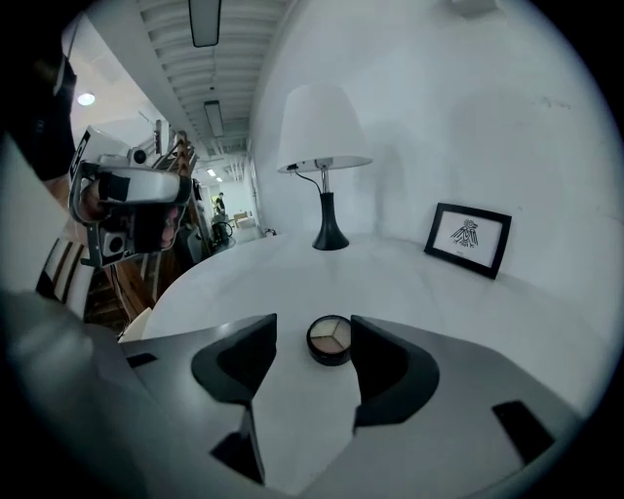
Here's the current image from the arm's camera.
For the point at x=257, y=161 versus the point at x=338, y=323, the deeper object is the point at x=257, y=161.
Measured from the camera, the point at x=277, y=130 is 1.03 meters away.
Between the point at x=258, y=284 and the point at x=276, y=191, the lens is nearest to the point at x=258, y=284.
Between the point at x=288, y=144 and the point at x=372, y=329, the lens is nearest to the point at x=372, y=329.
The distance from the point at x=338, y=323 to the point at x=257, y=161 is 2.61 meters.
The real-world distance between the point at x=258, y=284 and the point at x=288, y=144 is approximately 0.26 meters.
